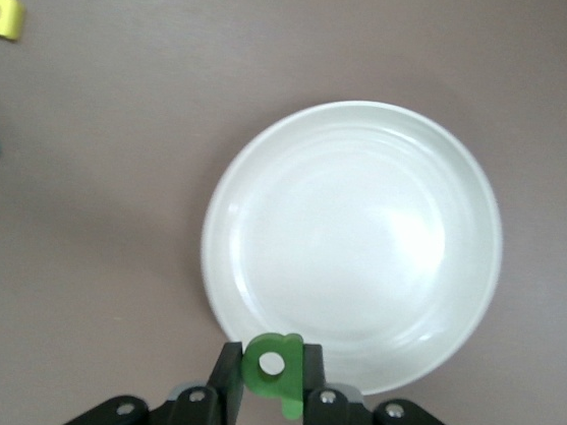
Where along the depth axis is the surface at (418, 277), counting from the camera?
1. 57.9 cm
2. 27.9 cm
2.
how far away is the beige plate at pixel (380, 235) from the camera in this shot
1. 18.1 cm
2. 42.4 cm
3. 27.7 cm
3.
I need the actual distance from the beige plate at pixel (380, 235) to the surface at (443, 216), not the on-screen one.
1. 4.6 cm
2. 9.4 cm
1.
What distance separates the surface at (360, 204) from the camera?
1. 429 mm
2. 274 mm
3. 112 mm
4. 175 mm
2.
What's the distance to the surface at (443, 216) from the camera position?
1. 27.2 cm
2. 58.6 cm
1.
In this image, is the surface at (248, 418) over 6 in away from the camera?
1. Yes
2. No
1.
